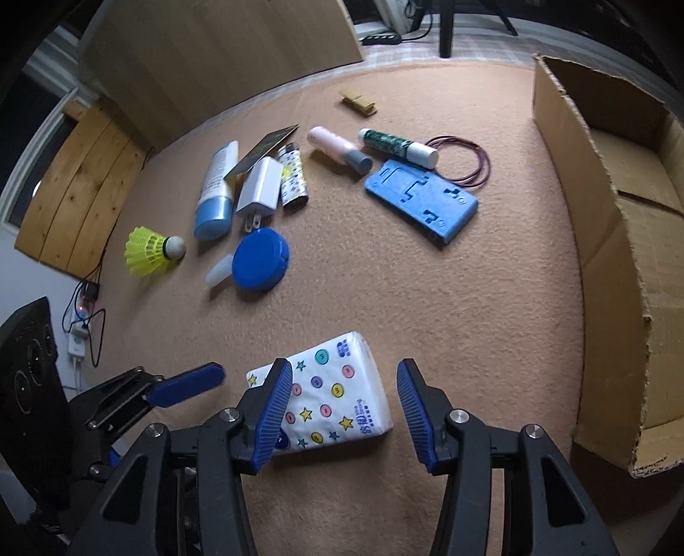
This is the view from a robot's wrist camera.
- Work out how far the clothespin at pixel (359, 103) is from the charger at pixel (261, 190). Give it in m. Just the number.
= 0.129
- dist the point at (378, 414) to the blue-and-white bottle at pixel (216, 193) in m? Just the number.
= 0.232
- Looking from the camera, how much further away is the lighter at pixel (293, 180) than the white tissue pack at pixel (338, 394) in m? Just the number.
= 0.079
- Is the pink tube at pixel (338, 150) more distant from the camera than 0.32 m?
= No
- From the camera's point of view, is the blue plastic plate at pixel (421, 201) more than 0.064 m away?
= Yes
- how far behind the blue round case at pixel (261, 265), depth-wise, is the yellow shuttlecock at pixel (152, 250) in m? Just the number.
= 0.054
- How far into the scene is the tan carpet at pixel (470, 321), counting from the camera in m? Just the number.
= 0.132
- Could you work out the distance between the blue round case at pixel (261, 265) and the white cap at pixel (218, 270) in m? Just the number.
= 0.046
